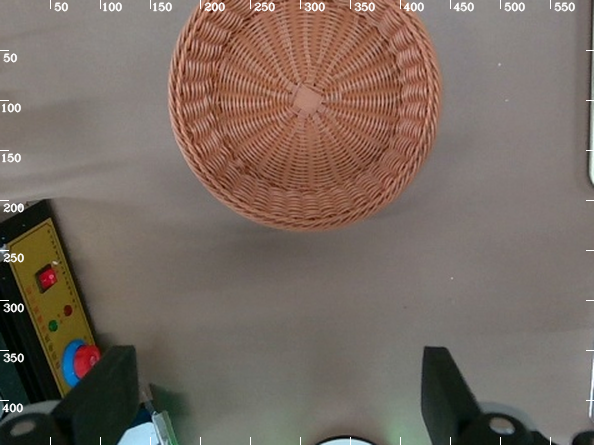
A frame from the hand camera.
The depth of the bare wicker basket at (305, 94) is 55.1 centimeters.
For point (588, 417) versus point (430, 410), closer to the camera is point (430, 410).
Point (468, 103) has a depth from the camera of 55.8 centimeters.
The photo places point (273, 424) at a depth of 73.2 centimeters.
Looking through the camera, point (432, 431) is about 13.3 centimeters away.
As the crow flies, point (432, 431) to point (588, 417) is 72.3 centimeters.
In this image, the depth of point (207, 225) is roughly 63.0 centimeters.
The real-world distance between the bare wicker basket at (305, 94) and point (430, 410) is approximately 46.2 centimeters.
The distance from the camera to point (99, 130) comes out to 59.5 centimeters.
